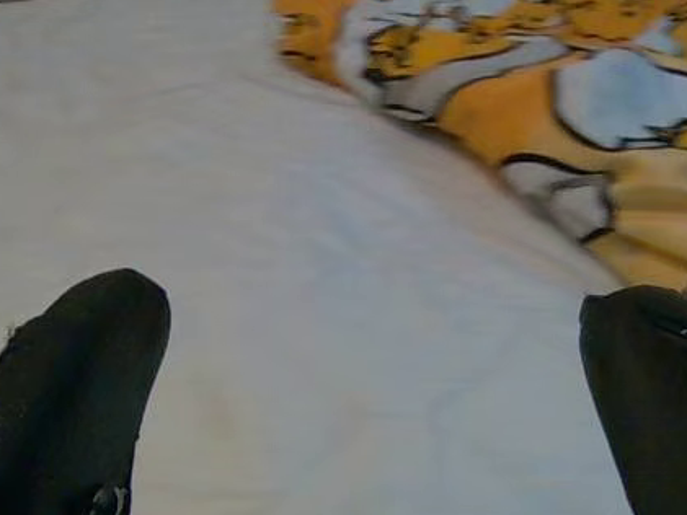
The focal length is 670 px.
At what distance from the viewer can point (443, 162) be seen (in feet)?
1.632

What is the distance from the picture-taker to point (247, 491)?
298mm

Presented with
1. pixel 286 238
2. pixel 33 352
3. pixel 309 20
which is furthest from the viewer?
pixel 309 20

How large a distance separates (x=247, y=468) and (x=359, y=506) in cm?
5.7

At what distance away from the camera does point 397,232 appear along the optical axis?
43.6 cm

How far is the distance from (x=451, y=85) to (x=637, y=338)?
1.352 ft

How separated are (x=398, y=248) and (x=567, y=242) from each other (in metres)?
0.101

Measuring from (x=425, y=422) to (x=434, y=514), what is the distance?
0.150 feet

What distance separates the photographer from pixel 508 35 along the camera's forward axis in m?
0.640

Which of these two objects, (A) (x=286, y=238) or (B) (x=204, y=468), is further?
(A) (x=286, y=238)

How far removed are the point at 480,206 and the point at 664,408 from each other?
374mm

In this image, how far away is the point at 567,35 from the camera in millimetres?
639

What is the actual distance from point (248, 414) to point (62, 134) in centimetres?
41.7

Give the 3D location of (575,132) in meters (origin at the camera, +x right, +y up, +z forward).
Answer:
(0.130, 0.070, 0.377)

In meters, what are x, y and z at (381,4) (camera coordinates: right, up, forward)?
(0.043, 0.294, 0.772)

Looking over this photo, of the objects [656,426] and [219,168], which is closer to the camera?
[656,426]

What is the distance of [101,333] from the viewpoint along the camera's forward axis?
3.11 inches

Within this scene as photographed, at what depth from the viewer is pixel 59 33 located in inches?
34.41

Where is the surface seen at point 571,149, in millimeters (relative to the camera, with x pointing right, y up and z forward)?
(127, 60, 373)

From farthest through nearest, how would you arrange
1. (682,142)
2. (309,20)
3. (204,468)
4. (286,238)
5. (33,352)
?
(309,20), (286,238), (682,142), (204,468), (33,352)

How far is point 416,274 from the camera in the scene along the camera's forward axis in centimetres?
40.0

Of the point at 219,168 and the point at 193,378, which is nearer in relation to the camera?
the point at 193,378

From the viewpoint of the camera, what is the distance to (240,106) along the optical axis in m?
0.627
